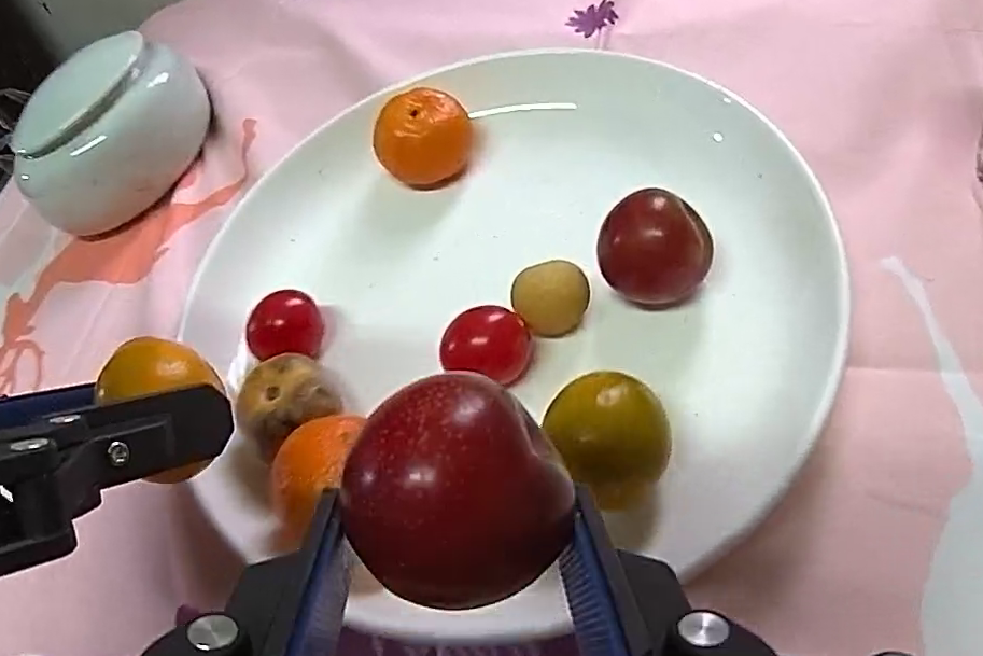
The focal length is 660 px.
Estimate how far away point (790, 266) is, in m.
0.211
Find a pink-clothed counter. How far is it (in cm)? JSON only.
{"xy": [954, 498], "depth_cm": 16.6}
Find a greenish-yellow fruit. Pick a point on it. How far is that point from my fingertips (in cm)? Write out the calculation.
Where the fingertips would meet: pixel (467, 522), depth ≈ 12.9 cm
Greenish-yellow fruit: pixel (608, 438), depth ≈ 17.9 cm
Ahead = object depth − fingertip depth = 17.9 − 12.9 = 5.0 cm
Right of the fingertips ≈ 4.0 cm
Down from the fingertips ≈ -0.9 cm
Straight-line distance = √(ahead² + right² + down²) = √(5.0² + 4.0² + (-0.9)²) = 6.5 cm
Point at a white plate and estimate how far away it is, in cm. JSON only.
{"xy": [772, 323], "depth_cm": 21.0}
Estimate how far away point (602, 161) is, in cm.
27.5
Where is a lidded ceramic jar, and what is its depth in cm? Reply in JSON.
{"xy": [114, 141], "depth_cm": 33.2}
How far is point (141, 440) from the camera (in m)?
0.132
